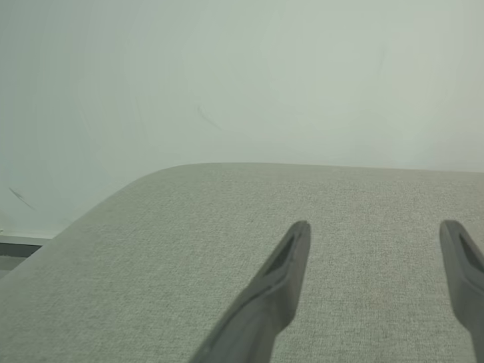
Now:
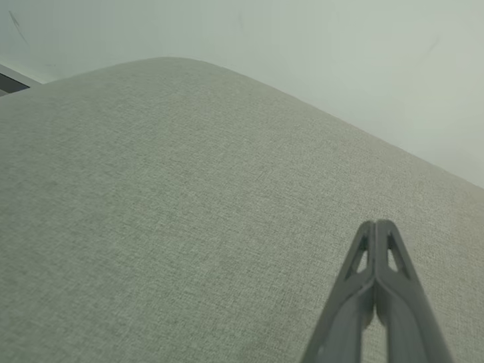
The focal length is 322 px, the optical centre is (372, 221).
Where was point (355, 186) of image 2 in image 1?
[344, 235]
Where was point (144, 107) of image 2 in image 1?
[121, 240]
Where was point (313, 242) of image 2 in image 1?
[311, 319]
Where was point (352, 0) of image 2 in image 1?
[288, 49]
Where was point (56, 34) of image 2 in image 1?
[54, 192]
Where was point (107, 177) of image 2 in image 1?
[93, 332]
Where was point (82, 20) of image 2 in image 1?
[70, 171]
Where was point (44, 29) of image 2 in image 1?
[43, 191]
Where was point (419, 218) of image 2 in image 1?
[421, 240]
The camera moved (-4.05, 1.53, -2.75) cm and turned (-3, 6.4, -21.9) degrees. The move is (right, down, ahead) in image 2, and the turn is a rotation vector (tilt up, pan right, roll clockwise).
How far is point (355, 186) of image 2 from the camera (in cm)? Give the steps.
In image 1: (344, 235)
Lens distortion: small
Without the rotation = (344, 235) rotated by (3, -6.4, 21.9) degrees = (308, 200)
Disparity in x = 308 − 355 = -47 px
Pixels from centre = 308 − 372 = -64 px
Depth = (focal length × move right − pixels from centre × move ahead) ÷ disparity = (322 × (-4.05) − (-64) × (-2.75)) ÷ (-47) = (-1304.1 − 176) ÷ (-47) = -1480.1 ÷ (-47) = 31.5 cm
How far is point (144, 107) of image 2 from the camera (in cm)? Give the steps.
In image 1: (121, 240)
Lens distortion: too large to triangulate
Depth by eye ≈ 29.0 cm
